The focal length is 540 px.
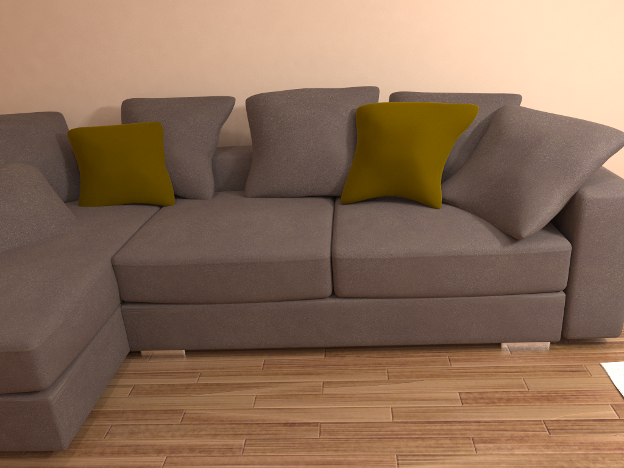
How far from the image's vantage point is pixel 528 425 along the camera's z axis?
6.75 ft

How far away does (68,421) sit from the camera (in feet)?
6.71

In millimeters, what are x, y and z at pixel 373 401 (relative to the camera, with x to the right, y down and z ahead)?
(257, 695, 2244)

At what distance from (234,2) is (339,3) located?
64 centimetres

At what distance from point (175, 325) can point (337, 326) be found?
76cm

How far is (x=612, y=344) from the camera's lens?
2.50 m

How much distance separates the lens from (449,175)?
2.83 metres

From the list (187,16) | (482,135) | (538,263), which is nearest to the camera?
(538,263)

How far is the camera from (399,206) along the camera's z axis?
2.73 meters

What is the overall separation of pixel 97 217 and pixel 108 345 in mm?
791

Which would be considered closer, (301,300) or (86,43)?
(301,300)

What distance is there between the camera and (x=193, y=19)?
339 cm

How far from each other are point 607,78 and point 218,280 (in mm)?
2722

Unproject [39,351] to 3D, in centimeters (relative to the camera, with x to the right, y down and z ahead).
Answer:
(-95, 41, 188)

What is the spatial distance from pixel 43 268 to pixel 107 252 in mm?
279

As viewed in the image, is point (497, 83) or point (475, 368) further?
point (497, 83)

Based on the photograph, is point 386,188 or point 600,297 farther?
point 386,188

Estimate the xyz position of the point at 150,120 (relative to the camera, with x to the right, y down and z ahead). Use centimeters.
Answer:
(-95, -67, 319)

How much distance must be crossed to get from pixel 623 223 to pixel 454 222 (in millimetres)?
677

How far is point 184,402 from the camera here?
232 cm

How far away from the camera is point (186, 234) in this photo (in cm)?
258

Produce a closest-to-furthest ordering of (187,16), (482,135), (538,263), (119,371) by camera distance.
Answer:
1. (538,263)
2. (119,371)
3. (482,135)
4. (187,16)

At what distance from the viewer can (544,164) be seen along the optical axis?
2300 mm
